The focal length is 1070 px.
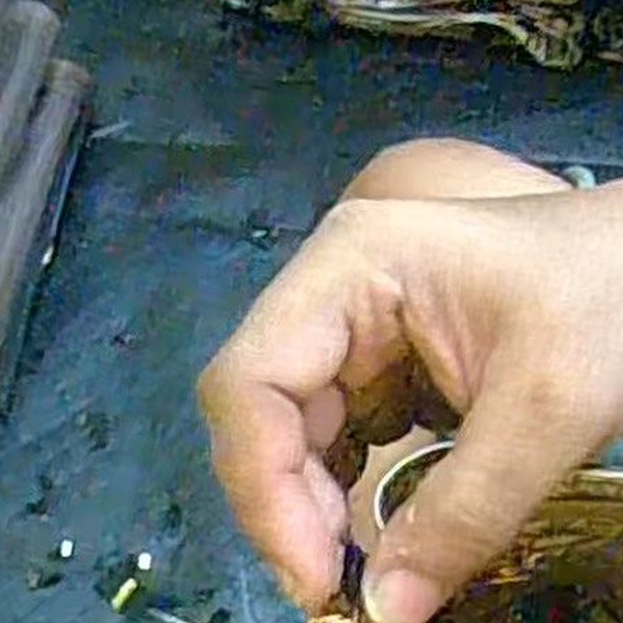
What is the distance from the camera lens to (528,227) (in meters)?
0.235

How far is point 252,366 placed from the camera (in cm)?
21.2

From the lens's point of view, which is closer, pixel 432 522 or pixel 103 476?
pixel 432 522

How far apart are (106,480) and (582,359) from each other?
45.0 centimetres

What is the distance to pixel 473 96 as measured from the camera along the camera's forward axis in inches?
32.92

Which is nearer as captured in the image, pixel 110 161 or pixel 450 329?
pixel 450 329

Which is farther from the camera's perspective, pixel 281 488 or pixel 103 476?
pixel 103 476

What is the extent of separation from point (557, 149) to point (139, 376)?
403 mm

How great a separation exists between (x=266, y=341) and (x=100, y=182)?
1.718 ft

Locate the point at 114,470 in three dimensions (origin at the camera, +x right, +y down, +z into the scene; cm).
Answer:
(-11.4, 9.2, 63.1)

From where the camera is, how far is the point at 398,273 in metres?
0.222

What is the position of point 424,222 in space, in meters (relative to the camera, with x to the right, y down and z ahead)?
(0.024, -0.019, 0.229)

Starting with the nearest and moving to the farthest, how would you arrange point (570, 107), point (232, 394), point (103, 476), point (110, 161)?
1. point (232, 394)
2. point (103, 476)
3. point (110, 161)
4. point (570, 107)

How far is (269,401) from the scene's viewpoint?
213mm

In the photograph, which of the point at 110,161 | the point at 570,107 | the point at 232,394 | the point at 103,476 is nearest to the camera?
the point at 232,394

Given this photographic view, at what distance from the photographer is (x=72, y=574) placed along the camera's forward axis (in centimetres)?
60.7

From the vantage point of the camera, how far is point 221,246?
2.389 ft

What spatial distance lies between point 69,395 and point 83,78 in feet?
0.757

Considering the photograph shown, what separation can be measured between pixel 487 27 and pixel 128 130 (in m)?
0.273

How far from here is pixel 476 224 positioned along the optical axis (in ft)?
0.762

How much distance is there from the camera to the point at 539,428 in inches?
8.56

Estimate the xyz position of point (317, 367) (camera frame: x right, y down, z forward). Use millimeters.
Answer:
(1, 11, 217)
